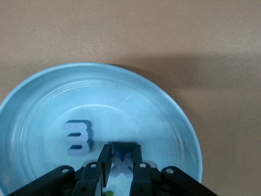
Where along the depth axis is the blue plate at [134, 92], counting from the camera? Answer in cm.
14.5 cm.
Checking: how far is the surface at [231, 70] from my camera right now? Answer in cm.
14.4 cm.
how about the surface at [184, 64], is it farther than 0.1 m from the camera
Yes.
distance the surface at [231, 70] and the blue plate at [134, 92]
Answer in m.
0.090 m.
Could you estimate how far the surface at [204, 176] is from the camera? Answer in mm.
170 mm.
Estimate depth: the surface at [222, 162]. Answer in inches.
6.5 in.
